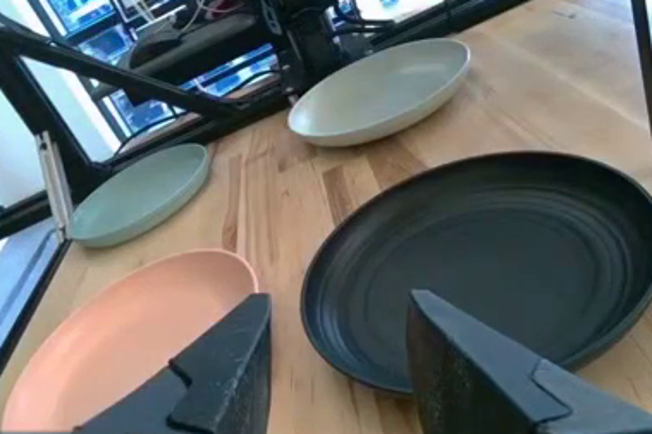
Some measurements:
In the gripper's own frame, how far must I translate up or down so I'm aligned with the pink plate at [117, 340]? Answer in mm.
192 millimeters down
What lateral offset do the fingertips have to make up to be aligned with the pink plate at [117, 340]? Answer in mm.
148 millimeters left
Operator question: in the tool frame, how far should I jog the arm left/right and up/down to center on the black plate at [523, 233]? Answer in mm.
131 millimeters right and 71 millimeters down
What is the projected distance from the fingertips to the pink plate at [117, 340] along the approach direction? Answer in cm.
29.0 centimeters
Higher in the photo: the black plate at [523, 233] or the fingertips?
the black plate at [523, 233]
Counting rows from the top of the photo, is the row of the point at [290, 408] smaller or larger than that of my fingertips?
larger
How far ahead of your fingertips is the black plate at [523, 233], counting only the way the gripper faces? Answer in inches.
8.6 inches
